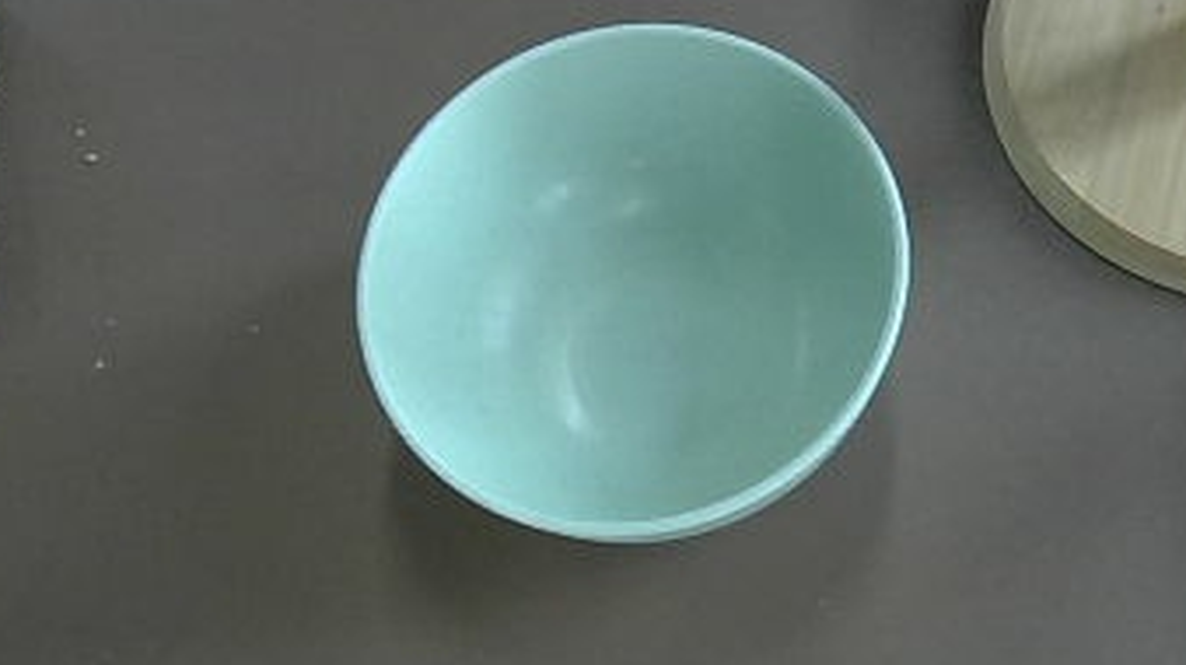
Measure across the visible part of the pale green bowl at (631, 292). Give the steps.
Actual size ~ 13.3 cm
Edges: (382, 197), (883, 364)
Size in pixels = sqrt((883 - 382)**2 + (364 - 197)**2) = 528 px
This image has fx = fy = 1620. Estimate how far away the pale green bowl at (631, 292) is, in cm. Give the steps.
Depth = focal length * actual size / size in pixels = 1620 * 13.3 / 528 = 40.8 cm
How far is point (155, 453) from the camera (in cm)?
45.2
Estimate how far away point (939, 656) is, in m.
0.404
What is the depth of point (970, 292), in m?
0.436
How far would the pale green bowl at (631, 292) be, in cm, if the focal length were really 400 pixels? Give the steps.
Depth = focal length * actual size / size in pixels = 400 * 13.3 / 528 = 10.1 cm
